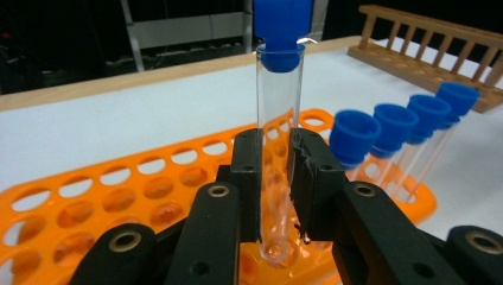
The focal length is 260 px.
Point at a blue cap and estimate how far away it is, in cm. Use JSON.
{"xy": [355, 133], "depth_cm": 8.7}
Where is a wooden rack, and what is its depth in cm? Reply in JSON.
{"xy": [424, 74], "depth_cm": 39.6}
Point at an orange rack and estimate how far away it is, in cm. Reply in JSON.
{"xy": [59, 210], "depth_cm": 14.3}
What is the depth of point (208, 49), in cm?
219.9
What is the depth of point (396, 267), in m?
0.047
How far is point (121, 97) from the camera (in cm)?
33.8
